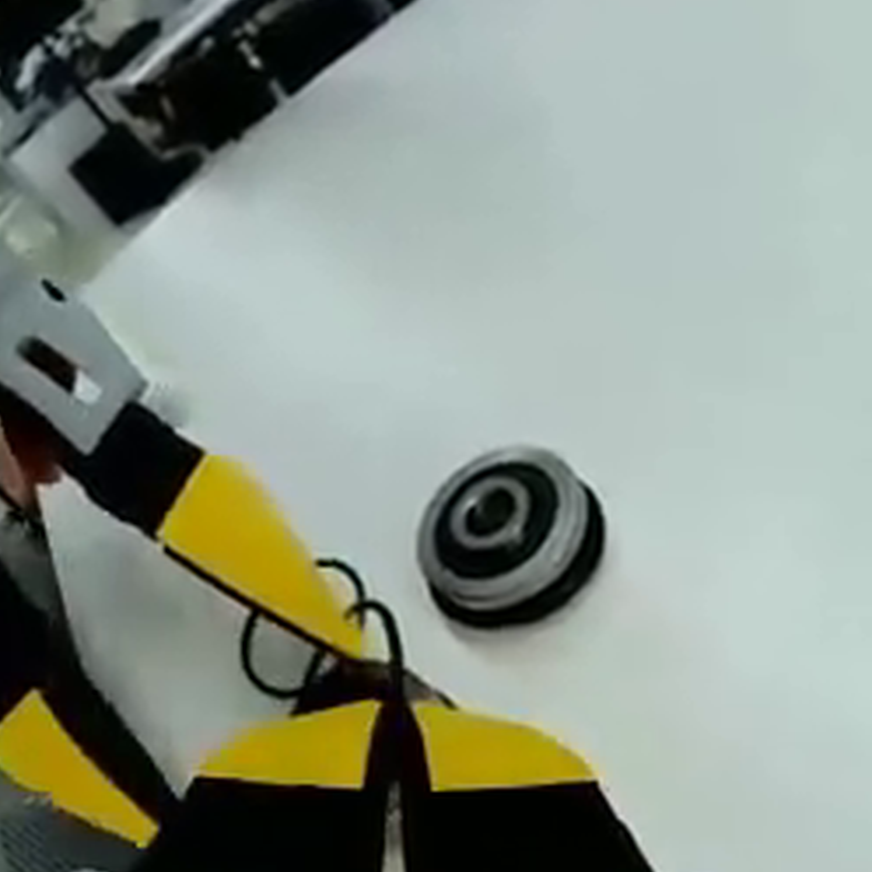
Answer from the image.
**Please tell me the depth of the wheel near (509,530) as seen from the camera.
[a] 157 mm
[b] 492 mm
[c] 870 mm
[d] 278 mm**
[a] 157 mm

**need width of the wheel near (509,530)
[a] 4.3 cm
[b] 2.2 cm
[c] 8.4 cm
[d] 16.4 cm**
[a] 4.3 cm

